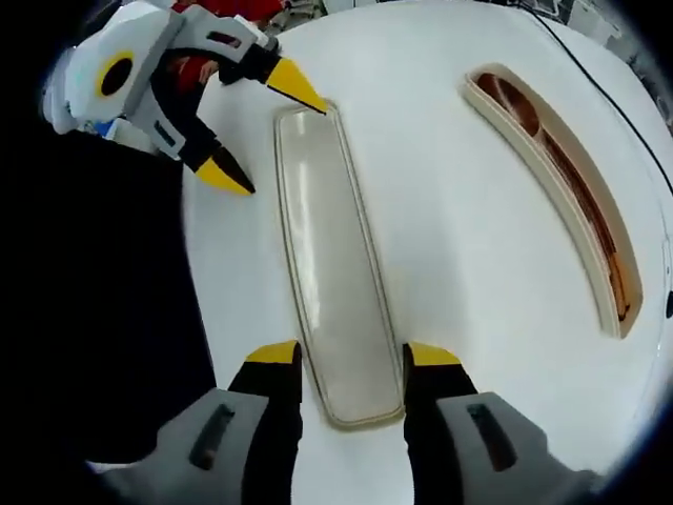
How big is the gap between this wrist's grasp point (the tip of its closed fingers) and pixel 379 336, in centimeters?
0.8

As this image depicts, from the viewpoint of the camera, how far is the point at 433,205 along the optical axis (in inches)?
5.05

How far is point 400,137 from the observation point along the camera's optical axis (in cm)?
14.0

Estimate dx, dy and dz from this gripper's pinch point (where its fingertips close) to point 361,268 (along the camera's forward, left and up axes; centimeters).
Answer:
(0.8, 0.3, 4.2)

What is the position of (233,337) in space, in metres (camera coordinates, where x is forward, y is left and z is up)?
(0.157, 0.095, -0.075)

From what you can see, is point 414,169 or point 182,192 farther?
point 182,192

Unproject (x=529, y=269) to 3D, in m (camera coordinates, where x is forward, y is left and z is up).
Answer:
(0.105, -0.114, -0.015)

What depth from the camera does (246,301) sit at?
15.7cm

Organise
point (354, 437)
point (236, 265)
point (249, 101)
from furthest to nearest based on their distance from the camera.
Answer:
point (249, 101) > point (236, 265) > point (354, 437)

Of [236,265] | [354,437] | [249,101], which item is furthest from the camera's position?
[249,101]

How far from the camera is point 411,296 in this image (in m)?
0.125

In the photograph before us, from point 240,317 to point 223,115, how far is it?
0.756 ft

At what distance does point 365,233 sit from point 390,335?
0.213ft

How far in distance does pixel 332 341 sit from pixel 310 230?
0.245ft

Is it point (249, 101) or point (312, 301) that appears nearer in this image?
point (312, 301)

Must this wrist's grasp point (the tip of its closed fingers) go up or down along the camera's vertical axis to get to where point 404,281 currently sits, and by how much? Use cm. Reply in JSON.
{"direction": "up", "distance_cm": 3.5}

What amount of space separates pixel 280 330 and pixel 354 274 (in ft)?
0.225

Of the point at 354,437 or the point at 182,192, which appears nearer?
the point at 354,437

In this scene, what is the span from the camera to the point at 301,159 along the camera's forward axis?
0.159 meters

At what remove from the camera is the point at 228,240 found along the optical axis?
0.555ft

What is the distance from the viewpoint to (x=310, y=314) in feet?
0.460

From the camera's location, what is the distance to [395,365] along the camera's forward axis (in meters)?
0.120

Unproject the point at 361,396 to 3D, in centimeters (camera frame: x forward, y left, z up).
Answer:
(12.0, -0.9, -9.6)

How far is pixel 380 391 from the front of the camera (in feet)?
0.390

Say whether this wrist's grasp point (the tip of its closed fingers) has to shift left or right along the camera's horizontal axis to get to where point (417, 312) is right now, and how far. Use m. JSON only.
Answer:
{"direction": "right", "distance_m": 0.030}

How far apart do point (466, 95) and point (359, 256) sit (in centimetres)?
14.9

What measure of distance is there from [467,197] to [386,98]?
0.100 m
